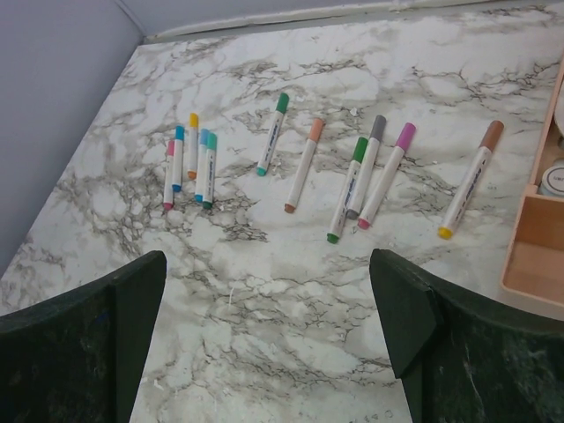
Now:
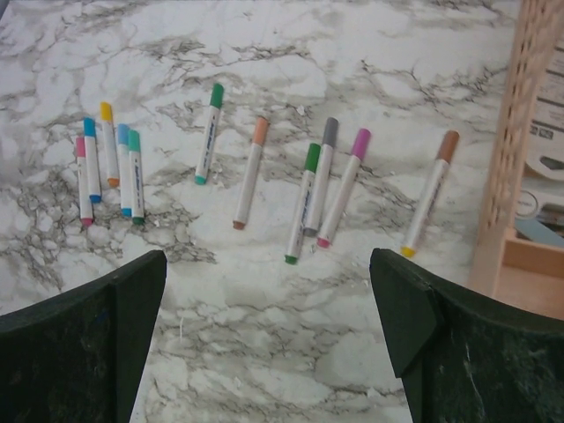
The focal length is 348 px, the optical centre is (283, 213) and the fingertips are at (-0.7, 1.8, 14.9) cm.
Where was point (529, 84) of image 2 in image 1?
out of view
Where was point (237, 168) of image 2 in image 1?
[293, 162]
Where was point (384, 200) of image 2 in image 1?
[424, 186]
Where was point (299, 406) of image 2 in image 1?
[327, 375]
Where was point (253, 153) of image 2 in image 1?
[307, 148]
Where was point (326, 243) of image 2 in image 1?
[366, 225]
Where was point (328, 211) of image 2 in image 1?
[369, 196]
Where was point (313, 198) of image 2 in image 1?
[356, 184]
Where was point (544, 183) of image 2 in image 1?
out of view
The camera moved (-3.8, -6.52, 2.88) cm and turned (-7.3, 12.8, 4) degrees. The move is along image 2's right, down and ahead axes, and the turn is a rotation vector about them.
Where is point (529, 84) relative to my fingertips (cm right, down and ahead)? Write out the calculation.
In image 1: out of view, so can't triangulate
Depth ≈ 24.9 cm
Right of the camera ≈ 17.8 cm
Down from the camera ≈ -9.4 cm
Offset = (right, down, depth) − fingertips = (17.8, -9.4, 24.9) − (-0.7, 1.8, 14.9) = (18.5, -11.2, 10.0) cm
Is that point where the fingertips would close? no
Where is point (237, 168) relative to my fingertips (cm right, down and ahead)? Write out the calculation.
In image 1: (293, 162)
Lens distortion: small
Corrected for the turn = (293, 162) rotated by (7.3, -12.8, -4) degrees = (208, 116)
Shift in y = 116 − 168 = -52 px
Pixels from centre = 116 − 213 = -97 px
Depth = (focal length × move down − pixels from centre × move ahead) ÷ shift = (348 × (-6.52) − (-97) × 2.88) ÷ (-52) = (-2268.96 − (-279.36)) ÷ (-52) = -1989.6 ÷ (-52) = 38.3 cm
Right of the camera = (x − centre x) × depth ÷ focal length = (237 − 283) × 38.3 ÷ 348 = -5.1 cm
Down from the camera = (y − centre y) × depth ÷ focal length = (168 − 213) × 38.3 ÷ 348 = -5.0 cm
Offset = (right, down, depth) − fingertips = (-5.1, -5.0, 38.3) − (-0.7, 1.8, 14.9) = (-4.4, -6.8, 23.4) cm
Is that point where the fingertips would close? no
